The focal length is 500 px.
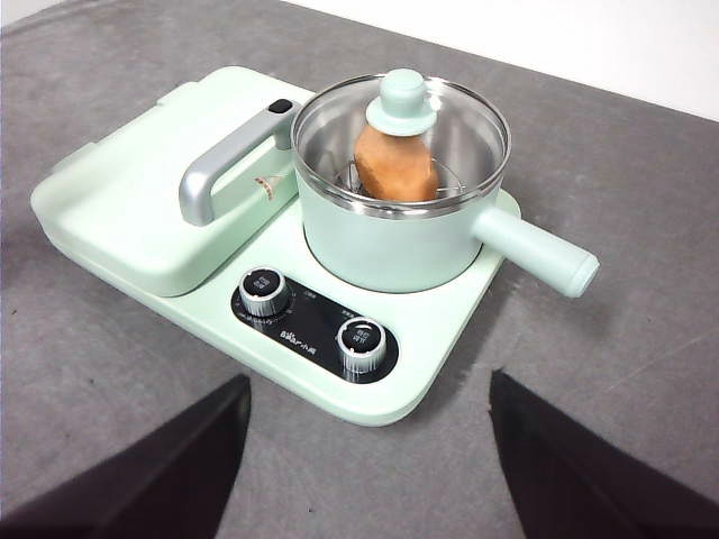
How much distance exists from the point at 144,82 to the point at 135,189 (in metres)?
0.349

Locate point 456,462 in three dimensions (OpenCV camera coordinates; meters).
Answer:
(0.062, 0.137, 0.359)

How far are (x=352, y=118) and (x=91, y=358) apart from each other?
28.6 cm

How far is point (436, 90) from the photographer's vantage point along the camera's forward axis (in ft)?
1.305

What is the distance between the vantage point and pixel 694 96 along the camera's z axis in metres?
0.631

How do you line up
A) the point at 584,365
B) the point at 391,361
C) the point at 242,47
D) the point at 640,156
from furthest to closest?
the point at 242,47
the point at 640,156
the point at 584,365
the point at 391,361

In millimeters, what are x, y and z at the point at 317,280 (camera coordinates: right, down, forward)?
(-40, 9, 393)

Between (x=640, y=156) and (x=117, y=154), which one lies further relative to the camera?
(x=640, y=156)

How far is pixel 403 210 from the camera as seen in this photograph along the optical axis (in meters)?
0.318

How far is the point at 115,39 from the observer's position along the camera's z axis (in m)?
0.757

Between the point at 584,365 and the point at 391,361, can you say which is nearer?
the point at 391,361

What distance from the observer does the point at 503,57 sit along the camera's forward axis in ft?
2.385

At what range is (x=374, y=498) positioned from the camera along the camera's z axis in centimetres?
34.2

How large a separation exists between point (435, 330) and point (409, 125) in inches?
5.68

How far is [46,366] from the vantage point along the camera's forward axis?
1.330 feet

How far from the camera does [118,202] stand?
399 millimetres

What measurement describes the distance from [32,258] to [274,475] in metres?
0.320

